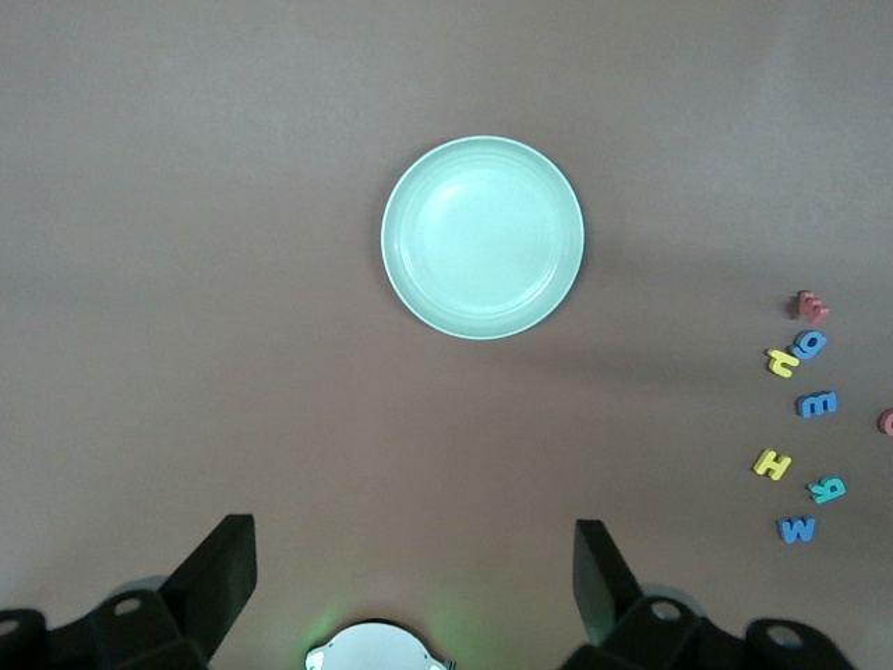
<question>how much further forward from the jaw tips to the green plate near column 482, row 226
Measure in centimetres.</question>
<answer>39.9 centimeters in the pointing direction.</answer>
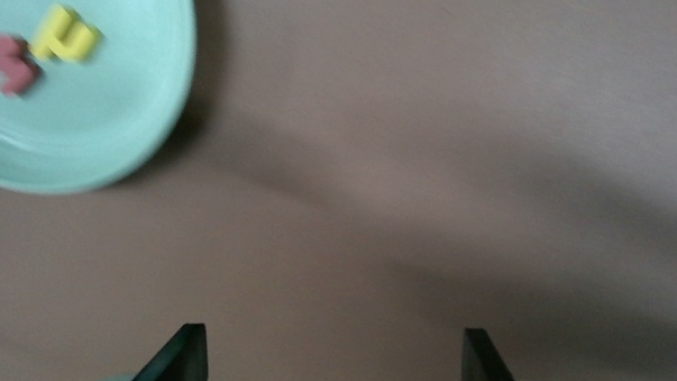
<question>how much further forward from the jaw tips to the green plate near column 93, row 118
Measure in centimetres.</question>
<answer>10.3 centimeters in the pointing direction.</answer>
